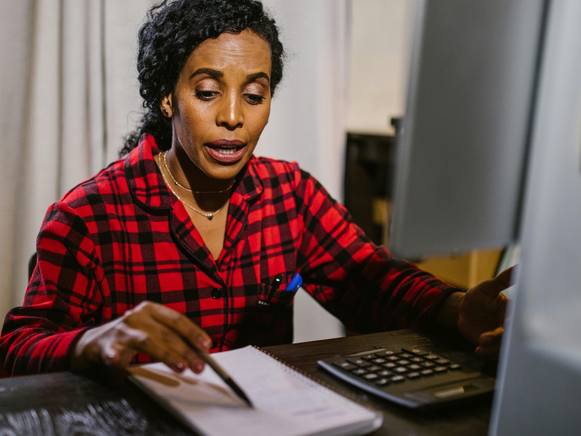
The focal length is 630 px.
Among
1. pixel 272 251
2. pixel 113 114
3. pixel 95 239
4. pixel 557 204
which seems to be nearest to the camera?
pixel 557 204

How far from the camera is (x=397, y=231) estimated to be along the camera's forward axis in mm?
526

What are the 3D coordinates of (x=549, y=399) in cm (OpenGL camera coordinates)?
(21, -15, -53)

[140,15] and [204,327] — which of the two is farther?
[140,15]

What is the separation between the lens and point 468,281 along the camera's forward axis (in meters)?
2.59

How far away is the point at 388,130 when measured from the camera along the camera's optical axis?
9.05 feet

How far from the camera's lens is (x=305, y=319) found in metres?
2.27

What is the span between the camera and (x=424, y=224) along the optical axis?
54cm

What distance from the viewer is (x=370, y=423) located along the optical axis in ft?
2.10

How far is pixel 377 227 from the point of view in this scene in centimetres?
250

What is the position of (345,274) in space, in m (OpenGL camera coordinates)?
(0.11, -0.11, -1.28)

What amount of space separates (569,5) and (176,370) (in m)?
0.53

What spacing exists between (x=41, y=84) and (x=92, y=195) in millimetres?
848

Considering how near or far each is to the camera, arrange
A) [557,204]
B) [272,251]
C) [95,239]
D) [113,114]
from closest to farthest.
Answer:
1. [557,204]
2. [95,239]
3. [272,251]
4. [113,114]

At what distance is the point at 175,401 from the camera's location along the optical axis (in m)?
0.66

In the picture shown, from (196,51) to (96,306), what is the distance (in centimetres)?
50

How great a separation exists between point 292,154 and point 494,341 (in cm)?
149

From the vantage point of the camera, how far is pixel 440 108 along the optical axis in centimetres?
51

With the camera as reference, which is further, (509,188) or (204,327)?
(204,327)

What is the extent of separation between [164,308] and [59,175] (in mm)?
1284

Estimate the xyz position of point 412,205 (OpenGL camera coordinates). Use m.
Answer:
(0.10, 0.01, -0.53)

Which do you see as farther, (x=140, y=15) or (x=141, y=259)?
(x=140, y=15)

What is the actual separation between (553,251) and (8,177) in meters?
1.60
